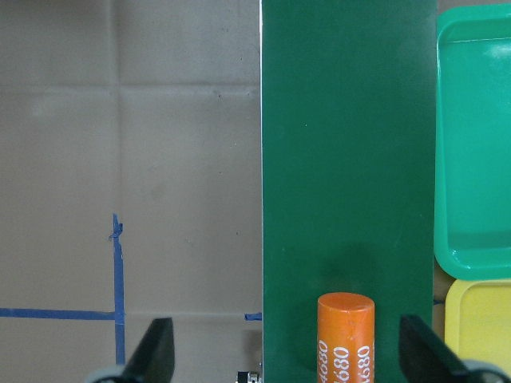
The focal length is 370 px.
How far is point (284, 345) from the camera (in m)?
0.324
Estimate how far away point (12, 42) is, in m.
0.393
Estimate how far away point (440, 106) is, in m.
0.356
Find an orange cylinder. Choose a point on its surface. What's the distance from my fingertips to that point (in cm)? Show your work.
Where the fingertips would meet: at (285, 327), depth ~ 16.0 cm
Orange cylinder: at (345, 313), depth ~ 28.1 cm
Ahead = object depth - fingertip depth = 28.1 - 16.0 = 12.1 cm
Right of the fingertips ~ 5.4 cm
Down from the fingertips ~ 3.5 cm
Total distance = sqrt(ahead**2 + right**2 + down**2) = sqrt(12.1**2 + 5.4**2 + 3.5**2) = 13.7 cm
